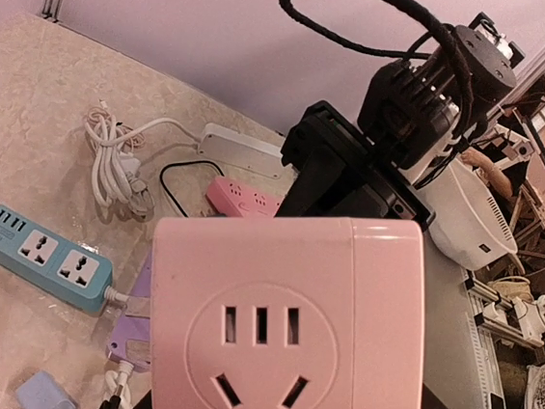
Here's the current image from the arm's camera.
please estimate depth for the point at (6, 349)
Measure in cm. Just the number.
23.7
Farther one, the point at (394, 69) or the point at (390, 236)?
point at (394, 69)
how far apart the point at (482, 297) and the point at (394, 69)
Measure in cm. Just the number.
93.2
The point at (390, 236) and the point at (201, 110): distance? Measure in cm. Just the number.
62.7
